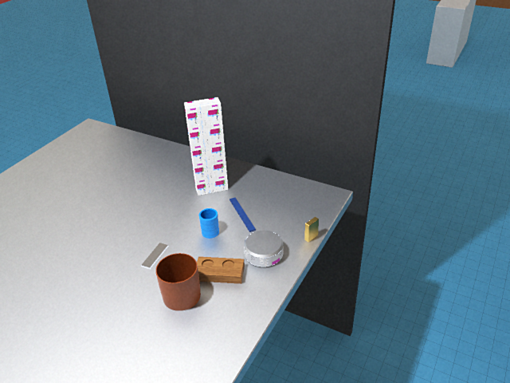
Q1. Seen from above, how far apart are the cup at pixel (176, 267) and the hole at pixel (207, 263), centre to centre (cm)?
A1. 8.4 cm

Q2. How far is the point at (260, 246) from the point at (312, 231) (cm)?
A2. 12.9 cm

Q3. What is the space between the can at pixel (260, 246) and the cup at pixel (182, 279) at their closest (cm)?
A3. 12.0 cm

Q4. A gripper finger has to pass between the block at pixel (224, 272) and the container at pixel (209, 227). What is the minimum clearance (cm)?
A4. 7.9 cm

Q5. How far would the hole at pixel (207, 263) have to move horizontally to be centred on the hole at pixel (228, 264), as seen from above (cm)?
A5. 4.4 cm

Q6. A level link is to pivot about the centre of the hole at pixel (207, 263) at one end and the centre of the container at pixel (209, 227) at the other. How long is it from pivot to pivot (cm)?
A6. 12.1 cm

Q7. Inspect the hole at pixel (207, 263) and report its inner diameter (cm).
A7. 2.6 cm

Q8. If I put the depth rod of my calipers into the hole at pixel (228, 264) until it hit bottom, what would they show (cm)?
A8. 0.4 cm

